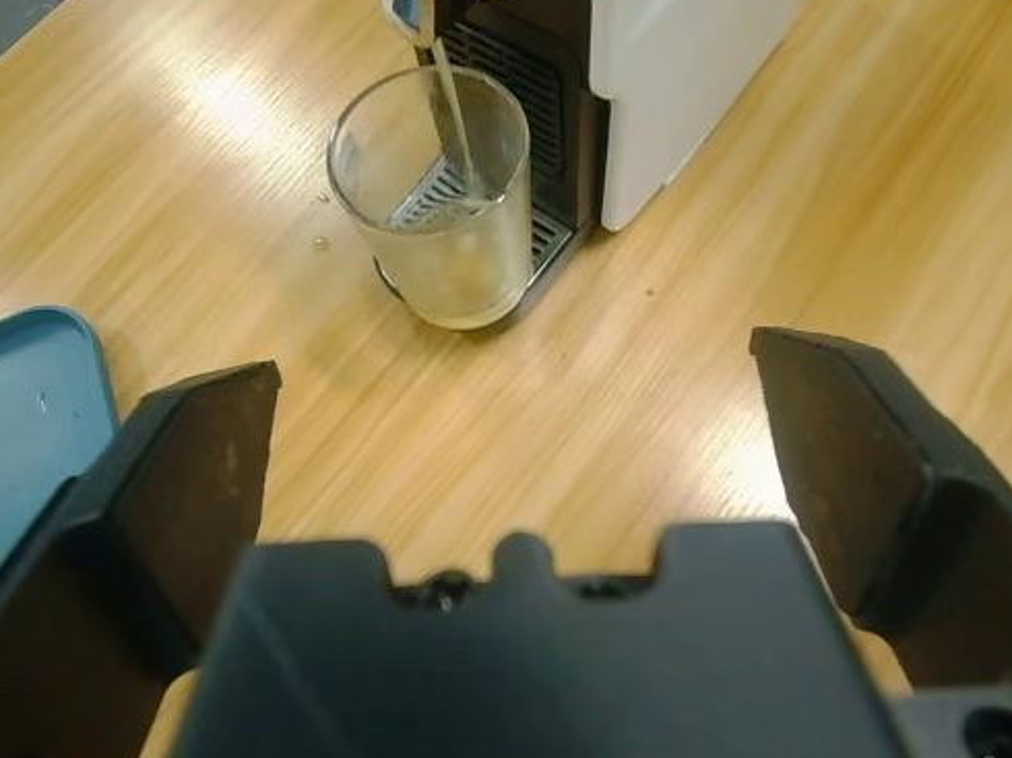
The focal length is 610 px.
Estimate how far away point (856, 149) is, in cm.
32.8
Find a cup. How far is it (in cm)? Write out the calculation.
Pixel: (440, 242)
Edges: (424, 69), (434, 323)
Size in pixels = sqrt((434 - 424)**2 + (323 - 69)**2) = 254 px
Real size ~ 10.5 cm
Distance from the camera = focal length * real size / size in pixels = 610 * 10.5 / 254 = 25.2 cm
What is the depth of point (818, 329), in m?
0.299
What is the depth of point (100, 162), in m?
0.365
